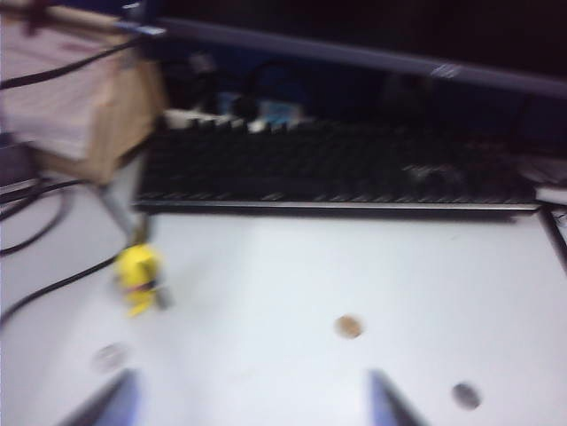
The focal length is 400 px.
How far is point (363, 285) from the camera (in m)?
0.36
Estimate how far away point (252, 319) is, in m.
0.31
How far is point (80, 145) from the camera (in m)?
0.40
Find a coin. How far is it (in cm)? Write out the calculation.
Position in the image: (349, 327)
Endpoints: (334, 326), (362, 326)
Apparent size = 362 - 334 = 28 px
Physical size ~ 2.3 cm
Depth = focal length * physical size / apparent size = 400 * 2.3 / 28 = 32.9 cm
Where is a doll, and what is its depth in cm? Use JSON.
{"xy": [140, 276], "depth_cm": 27.5}
